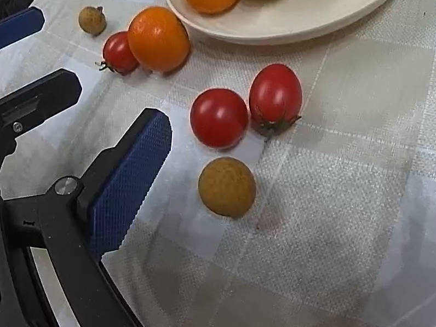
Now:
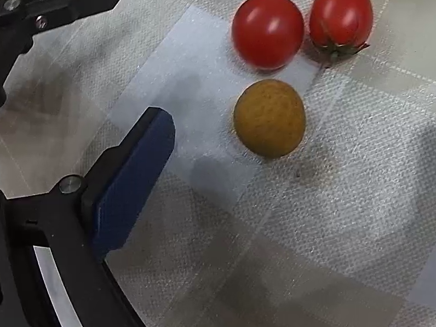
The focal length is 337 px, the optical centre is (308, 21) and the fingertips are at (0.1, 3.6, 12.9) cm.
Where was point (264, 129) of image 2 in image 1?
[218, 196]
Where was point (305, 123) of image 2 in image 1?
[257, 187]
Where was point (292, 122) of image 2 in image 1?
[238, 189]
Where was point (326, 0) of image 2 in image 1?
[260, 86]
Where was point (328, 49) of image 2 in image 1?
[265, 126]
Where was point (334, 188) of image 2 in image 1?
[287, 235]
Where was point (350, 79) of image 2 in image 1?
[292, 146]
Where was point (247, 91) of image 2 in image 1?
[205, 168]
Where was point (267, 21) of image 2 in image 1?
[215, 110]
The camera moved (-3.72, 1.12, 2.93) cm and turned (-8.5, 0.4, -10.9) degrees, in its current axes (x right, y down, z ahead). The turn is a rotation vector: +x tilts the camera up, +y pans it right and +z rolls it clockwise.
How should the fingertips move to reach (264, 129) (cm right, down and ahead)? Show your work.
In image 1: (218, 196)
Lens distortion: too large to triangulate
Depth by eye ~ 10.9 cm
Right of the camera ~ -1.5 cm
Down from the camera ~ 3.7 cm
From the fingertips = (right, down, depth) - fingertips = (-1.5, 3.7, 10.9) - (0.1, 3.6, 12.9) = (-1.6, 0.1, -2.0) cm
Between the fingers? yes
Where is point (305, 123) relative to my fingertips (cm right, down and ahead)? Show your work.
In image 1: (257, 187)
Lens distortion: too large to triangulate
Depth by eye ~ 12.0 cm
Right of the camera ~ -0.1 cm
Down from the camera ~ 3.8 cm
From the fingertips = (right, down, depth) - fingertips = (-0.1, 3.8, 12.0) - (0.1, 3.6, 12.9) = (-0.2, 0.2, -0.9) cm
Between the fingers? yes
